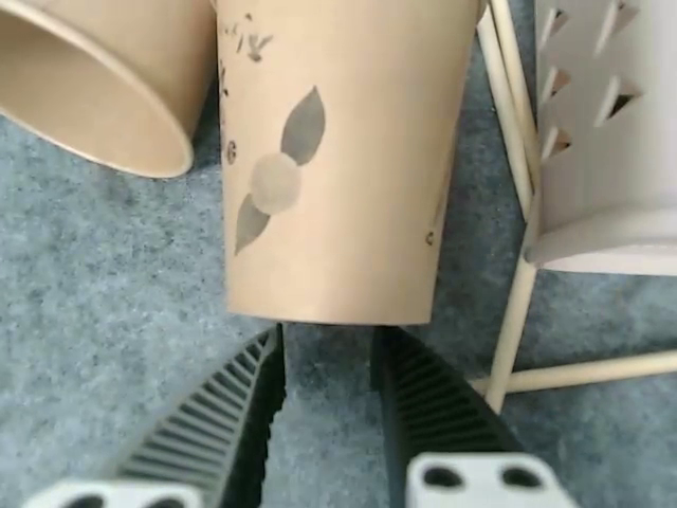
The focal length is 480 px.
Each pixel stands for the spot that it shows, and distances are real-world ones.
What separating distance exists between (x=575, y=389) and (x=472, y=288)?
35 mm

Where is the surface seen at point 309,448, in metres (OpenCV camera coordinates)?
(-0.005, 0.054, 0.130)

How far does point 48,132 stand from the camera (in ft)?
0.47

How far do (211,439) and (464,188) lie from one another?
0.299 feet

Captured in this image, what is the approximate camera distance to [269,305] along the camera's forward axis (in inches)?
3.43

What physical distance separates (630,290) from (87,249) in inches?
5.97

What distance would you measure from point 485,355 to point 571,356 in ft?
0.07

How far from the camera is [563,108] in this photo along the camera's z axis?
109mm

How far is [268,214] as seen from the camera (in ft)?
0.28

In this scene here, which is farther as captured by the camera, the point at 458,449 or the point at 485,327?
the point at 485,327

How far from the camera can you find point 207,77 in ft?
0.40

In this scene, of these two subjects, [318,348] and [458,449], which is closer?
[458,449]

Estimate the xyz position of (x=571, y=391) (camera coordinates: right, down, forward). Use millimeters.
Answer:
(62, 36, 121)

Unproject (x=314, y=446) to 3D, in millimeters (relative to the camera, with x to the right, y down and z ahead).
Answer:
(-3, 53, 129)

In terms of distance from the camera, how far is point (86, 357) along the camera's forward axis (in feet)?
0.46

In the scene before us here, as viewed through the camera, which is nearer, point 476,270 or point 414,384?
point 414,384

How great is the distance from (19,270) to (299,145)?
11.4 cm

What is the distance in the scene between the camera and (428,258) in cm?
9.1

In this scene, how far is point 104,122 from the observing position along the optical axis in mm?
147

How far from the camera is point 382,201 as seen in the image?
84 millimetres

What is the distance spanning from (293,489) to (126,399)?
2.09 inches
